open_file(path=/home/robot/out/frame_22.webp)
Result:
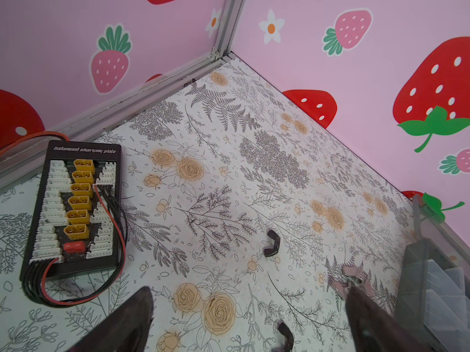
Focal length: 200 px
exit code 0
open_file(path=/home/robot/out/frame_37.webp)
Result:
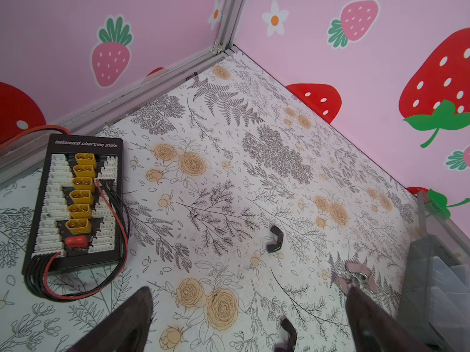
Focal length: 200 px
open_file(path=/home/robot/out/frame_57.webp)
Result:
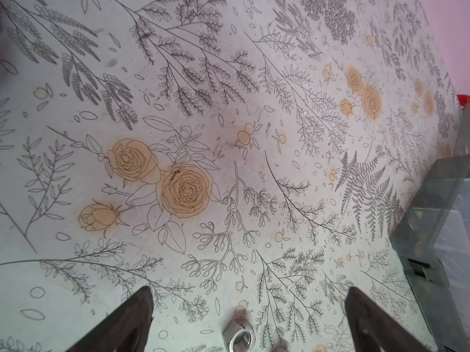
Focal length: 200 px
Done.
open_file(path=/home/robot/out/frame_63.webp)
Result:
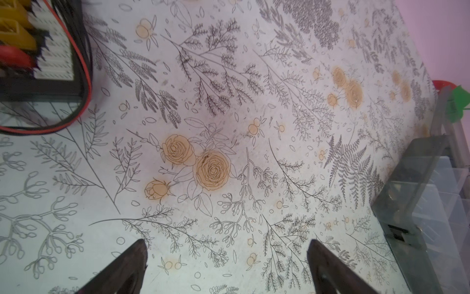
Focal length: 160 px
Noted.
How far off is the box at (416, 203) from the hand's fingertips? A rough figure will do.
311 mm
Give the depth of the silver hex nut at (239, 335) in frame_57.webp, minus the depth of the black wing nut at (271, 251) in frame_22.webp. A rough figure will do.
-113 mm
